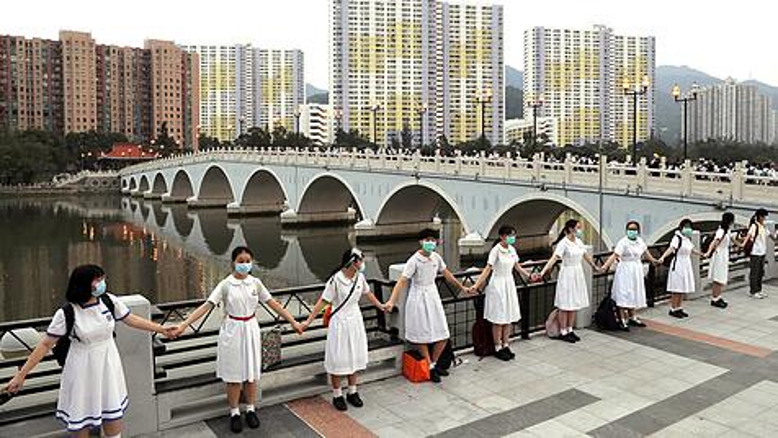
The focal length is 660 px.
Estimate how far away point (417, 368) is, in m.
6.562
